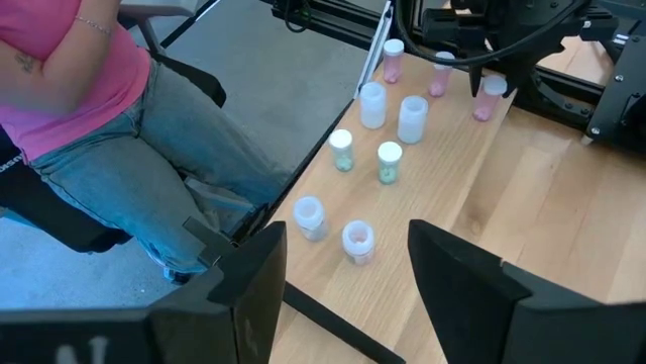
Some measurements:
In the image, the sideways direction away from the pink bottle at (x=394, y=47) for the gripper is left.
To sit at the horizontal centre of the frame, the small bottle at (x=495, y=84) should move left.
In this shot, the vertical image direction of the white-topped bottle at (x=357, y=231) with respect to the pink bottle at (x=394, y=47) is down.
Which way the white-topped bottle at (x=357, y=231) moves to reach the small bottle at (x=495, y=84), left or right in the image: right.
